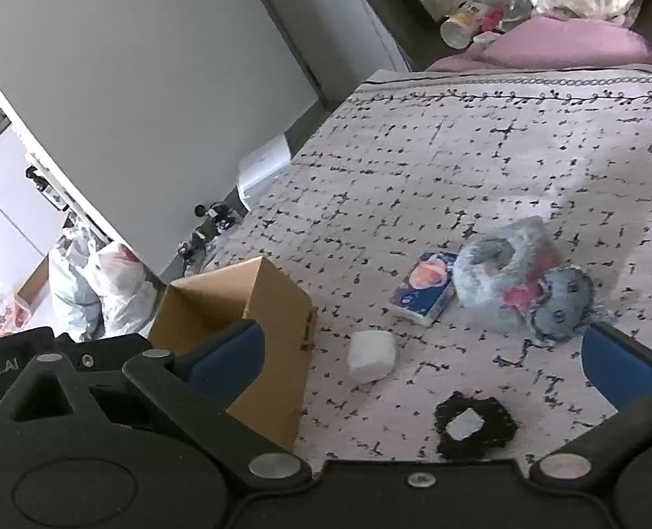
Of the white soft block located at (370, 355) and the pale blue plush toy located at (513, 281), nearest the camera position is the pale blue plush toy.
Of the black scrunchie located at (475, 425) and point (618, 21), nearest the camera position is the black scrunchie located at (475, 425).
Of the purple sheet located at (560, 40) and the blue tissue pack located at (423, 285), nearest the camera position is the blue tissue pack.
Of point (87, 357) and the patterned bedspread located at (606, 165), nearest the camera position is point (87, 357).
Of point (434, 159) and point (645, 100), nearest the camera position is point (645, 100).
The distance of the black scrunchie located at (475, 425) from the patterned bedspread located at (606, 165) is about 11 in.
The open cardboard box located at (274, 298) appears at a camera distance of 18 in.
